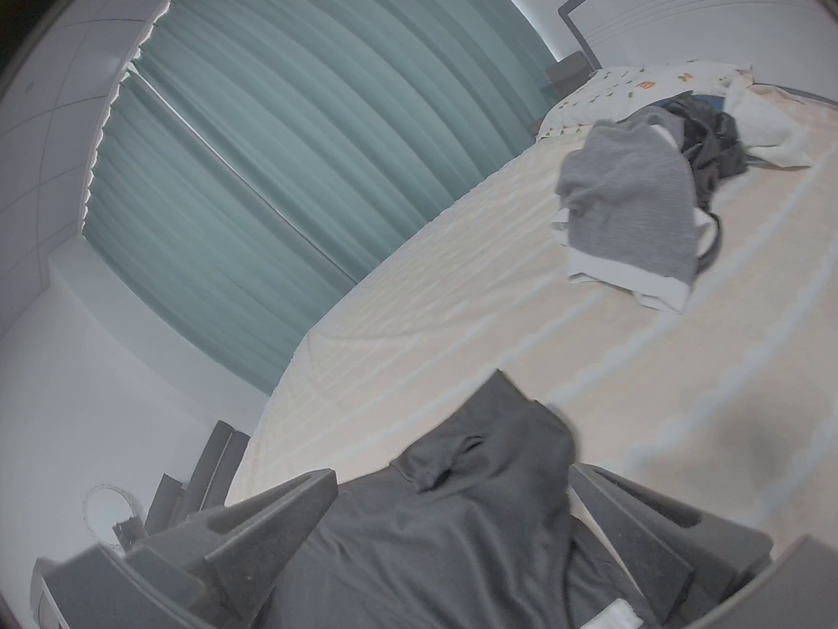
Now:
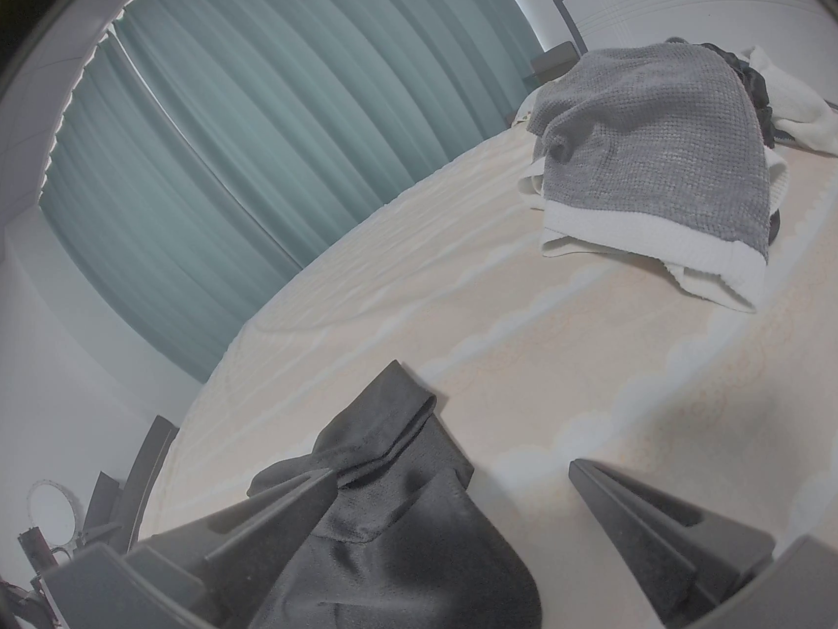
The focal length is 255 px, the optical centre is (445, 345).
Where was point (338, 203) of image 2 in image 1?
[384, 221]
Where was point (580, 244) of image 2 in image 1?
[590, 277]
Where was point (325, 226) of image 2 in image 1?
[374, 243]
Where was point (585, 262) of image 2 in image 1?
[592, 288]
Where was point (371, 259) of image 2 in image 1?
[439, 279]
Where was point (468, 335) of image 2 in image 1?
[528, 334]
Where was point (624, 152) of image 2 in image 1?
[614, 220]
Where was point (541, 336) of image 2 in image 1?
[568, 332]
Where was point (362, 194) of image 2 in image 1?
[405, 212]
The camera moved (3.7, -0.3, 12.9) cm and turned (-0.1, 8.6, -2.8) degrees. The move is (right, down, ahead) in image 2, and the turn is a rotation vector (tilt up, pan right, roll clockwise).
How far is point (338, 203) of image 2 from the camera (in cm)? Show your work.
Same point in image 1: (384, 221)
Lens distortion: too large to triangulate
Depth ≈ 115.7 cm
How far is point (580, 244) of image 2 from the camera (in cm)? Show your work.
Same point in image 1: (590, 277)
Lens distortion: too large to triangulate
Depth ≈ 15.4 cm
